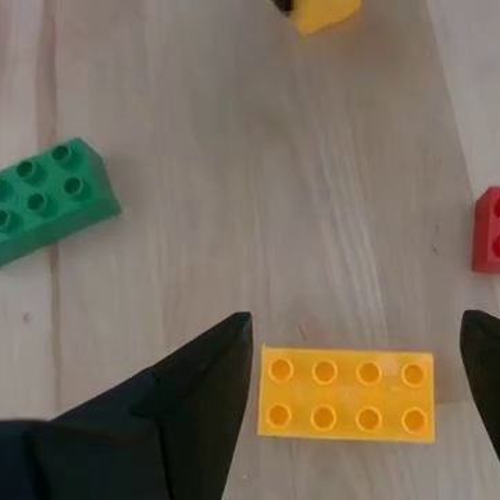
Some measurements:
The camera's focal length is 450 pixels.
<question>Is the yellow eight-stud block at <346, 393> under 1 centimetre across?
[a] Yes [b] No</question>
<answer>[b]</answer>
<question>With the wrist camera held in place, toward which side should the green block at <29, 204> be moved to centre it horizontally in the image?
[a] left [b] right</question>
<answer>[b]</answer>
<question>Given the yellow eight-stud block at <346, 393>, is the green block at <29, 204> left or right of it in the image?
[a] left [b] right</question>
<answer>[a]</answer>
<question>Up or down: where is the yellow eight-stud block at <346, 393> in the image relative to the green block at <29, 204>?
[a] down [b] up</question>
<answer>[a]</answer>
